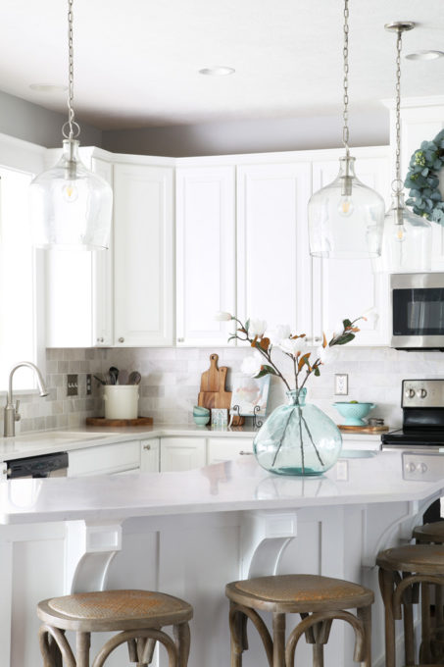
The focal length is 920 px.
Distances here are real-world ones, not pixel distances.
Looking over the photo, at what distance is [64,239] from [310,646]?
1.53m

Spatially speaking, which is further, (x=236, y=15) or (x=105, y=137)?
(x=105, y=137)

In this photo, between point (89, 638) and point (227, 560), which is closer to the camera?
point (89, 638)

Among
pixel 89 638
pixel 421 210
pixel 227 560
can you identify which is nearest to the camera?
pixel 89 638

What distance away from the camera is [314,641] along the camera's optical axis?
2.65 m

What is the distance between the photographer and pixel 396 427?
551 cm

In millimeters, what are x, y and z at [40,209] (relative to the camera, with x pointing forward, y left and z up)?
(2572, 506, 346)

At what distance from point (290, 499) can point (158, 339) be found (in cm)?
304

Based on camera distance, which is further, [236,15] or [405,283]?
[405,283]

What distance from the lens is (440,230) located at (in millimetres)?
5027

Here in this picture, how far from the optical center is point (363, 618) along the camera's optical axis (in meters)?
2.60

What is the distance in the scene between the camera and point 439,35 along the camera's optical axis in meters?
4.14

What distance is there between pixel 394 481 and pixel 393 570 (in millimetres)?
300

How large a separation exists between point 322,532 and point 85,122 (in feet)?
12.1

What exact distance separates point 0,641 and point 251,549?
77cm

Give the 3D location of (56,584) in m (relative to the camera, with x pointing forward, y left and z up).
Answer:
(2.65, 0.48, -0.72)

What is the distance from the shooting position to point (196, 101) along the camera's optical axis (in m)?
5.30

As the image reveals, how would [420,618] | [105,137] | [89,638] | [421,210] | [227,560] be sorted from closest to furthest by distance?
[89,638] < [227,560] < [420,618] < [421,210] < [105,137]

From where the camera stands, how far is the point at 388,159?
5.22m

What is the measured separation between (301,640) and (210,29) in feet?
8.49

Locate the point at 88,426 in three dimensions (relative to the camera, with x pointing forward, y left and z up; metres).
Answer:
(5.78, 0.83, -0.58)

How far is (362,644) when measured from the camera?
259 cm

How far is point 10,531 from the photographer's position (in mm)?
2520
